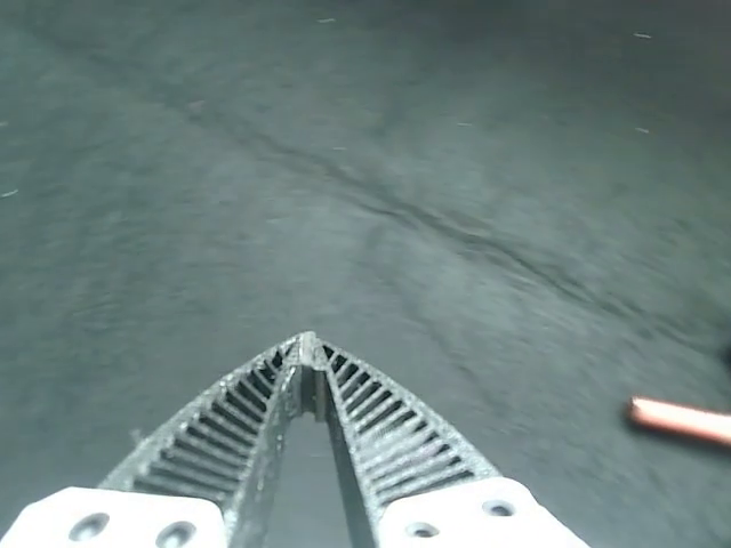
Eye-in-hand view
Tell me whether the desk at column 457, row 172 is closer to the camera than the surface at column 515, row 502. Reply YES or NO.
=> NO
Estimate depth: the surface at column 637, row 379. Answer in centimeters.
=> 19.0 centimeters
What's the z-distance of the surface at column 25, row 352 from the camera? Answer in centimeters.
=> 17.6 centimeters
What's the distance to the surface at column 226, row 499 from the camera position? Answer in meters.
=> 0.079 meters
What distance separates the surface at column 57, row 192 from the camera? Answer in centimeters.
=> 20.3 centimeters
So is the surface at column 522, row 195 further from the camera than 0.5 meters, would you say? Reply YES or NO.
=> NO
